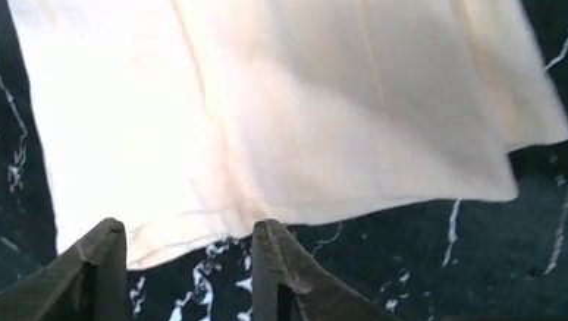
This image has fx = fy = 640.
**Question:** In terms of distance to the camera, which is greater: point <62, 161> or point <470, 75>?
**Answer:** Point <62, 161>.

**Question:** Estimate the extra distance from the camera to point <6, 57> compared with point <330, 104>.
**Answer:** Approximately 7.7 centimetres.

**Question:** What's the depth to point <421, 292>?
**Answer:** Approximately 21.8 centimetres.

**Question:** Need depth of point <499, 132> from the camera.
**Answer:** Approximately 17.7 centimetres.

**Question:** Calculate the distance from point <6, 57> to point <62, 161>.
**Answer:** Approximately 5.8 centimetres.

**Question:** distance camera point <200, 251>
**Answer:** Approximately 26.4 centimetres.

**Question:** Length of the straight line joining point <421, 292> and point <330, 104>?
**Answer:** Approximately 7.1 centimetres.

